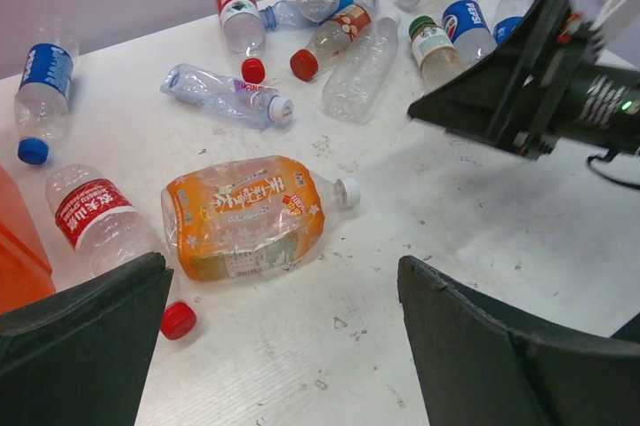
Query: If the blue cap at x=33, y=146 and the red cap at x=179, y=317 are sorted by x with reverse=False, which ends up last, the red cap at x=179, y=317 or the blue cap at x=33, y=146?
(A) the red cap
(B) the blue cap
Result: A
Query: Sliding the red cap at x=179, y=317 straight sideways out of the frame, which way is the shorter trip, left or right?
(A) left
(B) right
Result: A
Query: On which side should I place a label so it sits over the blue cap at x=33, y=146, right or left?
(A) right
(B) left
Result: B
